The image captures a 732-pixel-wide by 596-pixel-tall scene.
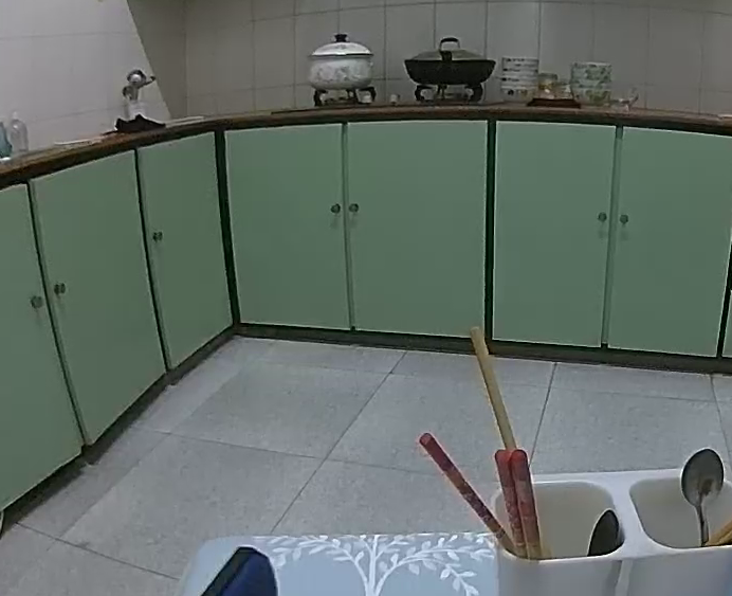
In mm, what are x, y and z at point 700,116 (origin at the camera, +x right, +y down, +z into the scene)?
(939, -553, 1657)

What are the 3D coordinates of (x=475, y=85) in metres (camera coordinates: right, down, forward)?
(0.337, -0.716, 2.078)

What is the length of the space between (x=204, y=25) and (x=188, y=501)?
82.32 inches

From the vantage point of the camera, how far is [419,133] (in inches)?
75.83

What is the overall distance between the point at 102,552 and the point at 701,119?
188.4cm

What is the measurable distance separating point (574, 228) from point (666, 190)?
296mm

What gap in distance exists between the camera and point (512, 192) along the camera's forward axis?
1.874 metres

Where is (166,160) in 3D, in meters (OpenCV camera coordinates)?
(-0.637, -0.427, 1.938)

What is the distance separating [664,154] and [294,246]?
122.6 cm

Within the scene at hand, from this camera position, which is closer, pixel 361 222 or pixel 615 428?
pixel 615 428

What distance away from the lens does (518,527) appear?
0.930 ft

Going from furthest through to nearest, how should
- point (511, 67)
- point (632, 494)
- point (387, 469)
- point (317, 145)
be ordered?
1. point (317, 145)
2. point (511, 67)
3. point (387, 469)
4. point (632, 494)

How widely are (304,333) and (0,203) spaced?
123.7 centimetres

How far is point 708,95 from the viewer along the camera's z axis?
2.019 metres

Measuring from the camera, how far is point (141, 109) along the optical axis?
7.858ft

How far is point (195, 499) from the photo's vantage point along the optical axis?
1452mm

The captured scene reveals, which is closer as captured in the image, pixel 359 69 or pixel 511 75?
pixel 511 75

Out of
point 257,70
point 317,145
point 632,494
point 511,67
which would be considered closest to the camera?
point 632,494

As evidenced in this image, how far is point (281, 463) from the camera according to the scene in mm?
1575

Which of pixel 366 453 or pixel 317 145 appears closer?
pixel 366 453

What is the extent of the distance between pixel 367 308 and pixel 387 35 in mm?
1078

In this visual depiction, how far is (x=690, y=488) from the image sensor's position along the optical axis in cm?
34.7

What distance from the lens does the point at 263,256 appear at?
2269 mm
